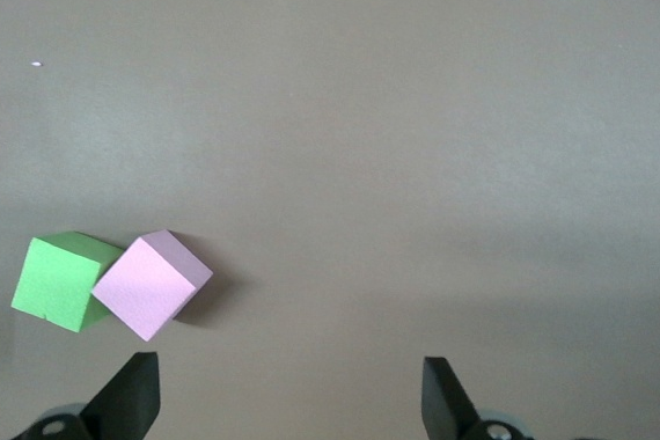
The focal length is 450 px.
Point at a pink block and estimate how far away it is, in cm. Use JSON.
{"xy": [158, 275], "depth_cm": 35.0}
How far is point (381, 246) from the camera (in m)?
0.408
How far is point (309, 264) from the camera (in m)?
0.410
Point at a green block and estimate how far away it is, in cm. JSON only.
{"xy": [65, 263], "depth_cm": 35.5}
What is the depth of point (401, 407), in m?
0.415
